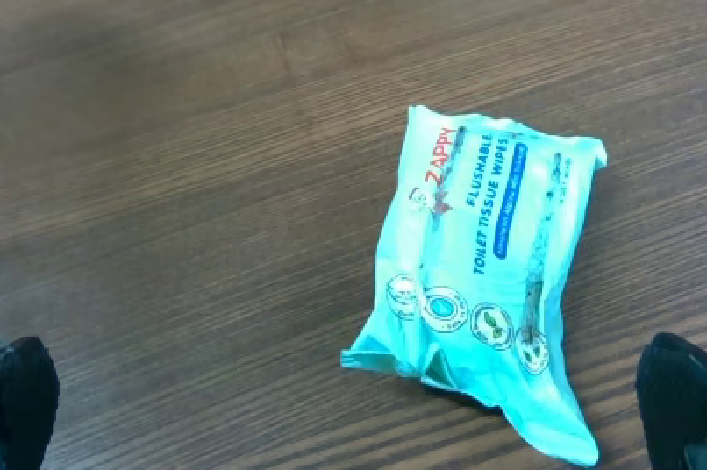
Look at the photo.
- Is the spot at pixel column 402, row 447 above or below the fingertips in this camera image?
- In the camera image, the spot at pixel column 402, row 447 is below the fingertips.
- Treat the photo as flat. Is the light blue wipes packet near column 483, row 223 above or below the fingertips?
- In the photo, the light blue wipes packet near column 483, row 223 is above the fingertips.
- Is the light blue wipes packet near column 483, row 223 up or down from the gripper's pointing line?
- It's down.
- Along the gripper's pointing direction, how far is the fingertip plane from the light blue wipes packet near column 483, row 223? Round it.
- The light blue wipes packet near column 483, row 223: 9 cm.
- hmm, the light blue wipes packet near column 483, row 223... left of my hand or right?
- From what I can see, right.
